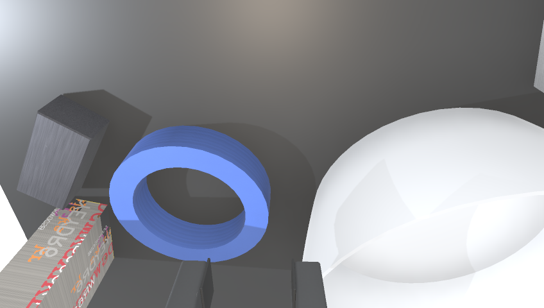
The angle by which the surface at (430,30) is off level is 0 deg.
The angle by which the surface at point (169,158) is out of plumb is 90 deg.
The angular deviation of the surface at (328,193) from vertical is 10 deg.
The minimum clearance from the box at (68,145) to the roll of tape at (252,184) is 1.9 centimeters.
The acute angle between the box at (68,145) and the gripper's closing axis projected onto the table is 56 deg.
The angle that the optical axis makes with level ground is 55 deg.
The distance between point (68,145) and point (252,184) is 11.1 centimeters.
